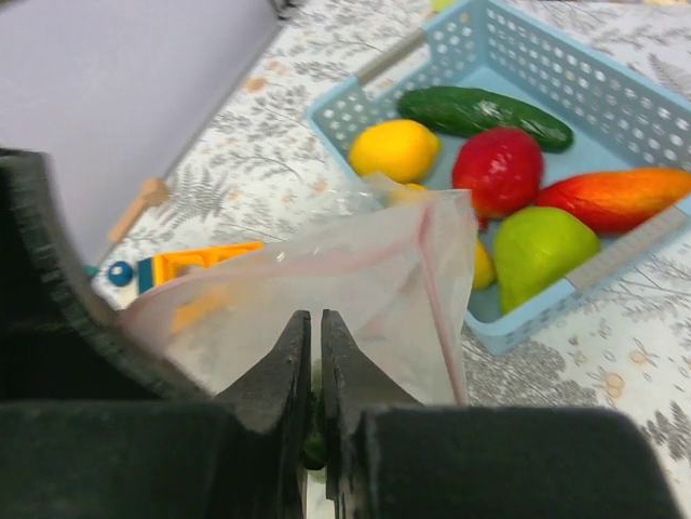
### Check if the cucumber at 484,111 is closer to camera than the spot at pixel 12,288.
nope

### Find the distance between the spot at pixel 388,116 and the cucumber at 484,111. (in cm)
approximately 10.5 centimeters

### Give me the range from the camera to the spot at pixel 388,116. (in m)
approximately 0.502 meters

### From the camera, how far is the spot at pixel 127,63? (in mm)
approximately 618 millimeters

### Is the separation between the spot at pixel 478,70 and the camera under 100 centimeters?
yep

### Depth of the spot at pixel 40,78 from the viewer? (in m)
approximately 0.539 meters

